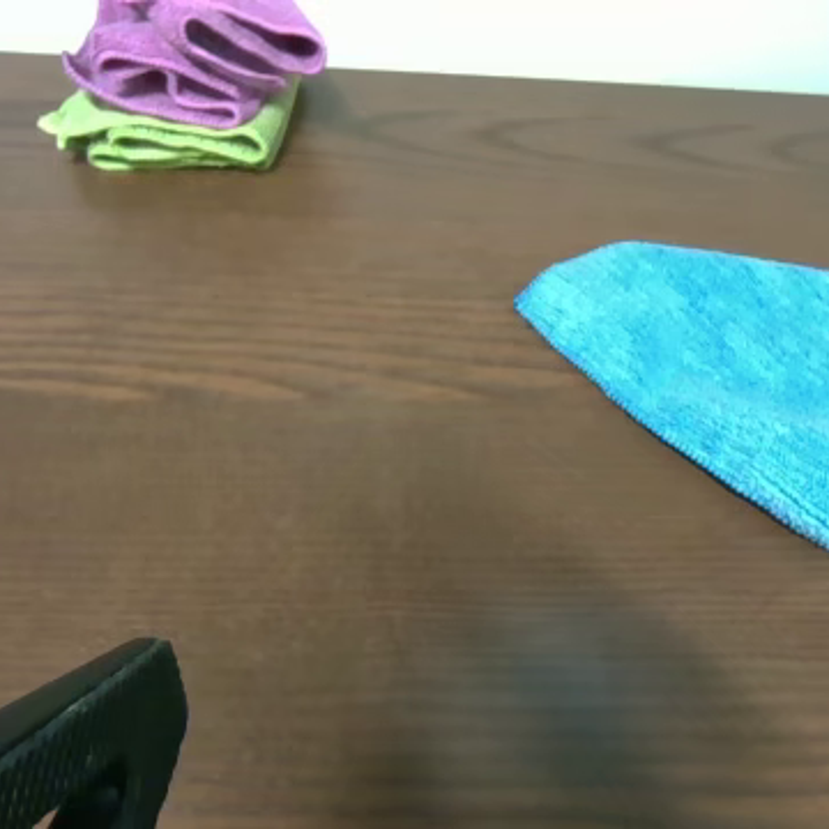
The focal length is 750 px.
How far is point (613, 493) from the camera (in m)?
0.294
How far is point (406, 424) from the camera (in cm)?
30.9
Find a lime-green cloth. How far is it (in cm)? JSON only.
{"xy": [127, 141], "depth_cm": 41.7}
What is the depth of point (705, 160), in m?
0.504
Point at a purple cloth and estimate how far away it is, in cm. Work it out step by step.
Location: (249, 37)
Opposite edges: (171, 44), (323, 44)
Size in pixels = 323 - 171 = 152 px
Physical size ≈ 8.4 cm
Distance from the camera = focal length * physical size / size in pixels = 750 * 8.4 / 152 = 41.4 cm
